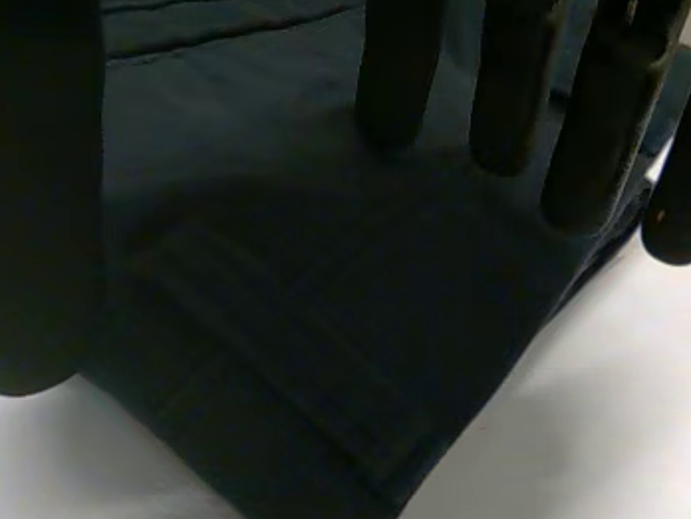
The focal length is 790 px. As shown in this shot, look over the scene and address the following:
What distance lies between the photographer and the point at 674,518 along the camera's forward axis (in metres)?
0.257

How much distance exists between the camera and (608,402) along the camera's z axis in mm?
285

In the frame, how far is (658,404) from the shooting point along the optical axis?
29.0 centimetres

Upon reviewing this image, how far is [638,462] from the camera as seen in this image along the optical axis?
0.269m
